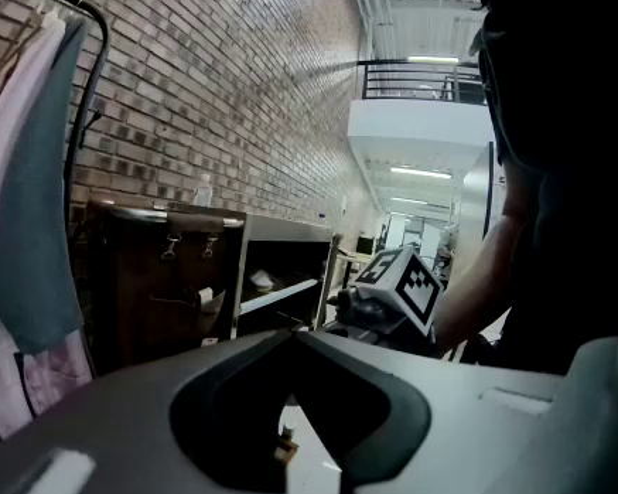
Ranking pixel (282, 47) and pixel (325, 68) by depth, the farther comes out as pixel (325, 68).
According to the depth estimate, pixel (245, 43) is 87 centimetres from the camera.
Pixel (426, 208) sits 525 centimetres from the camera.
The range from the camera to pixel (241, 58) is 89 centimetres.
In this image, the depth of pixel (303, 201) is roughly 202 centimetres.
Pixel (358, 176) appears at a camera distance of 417 centimetres.
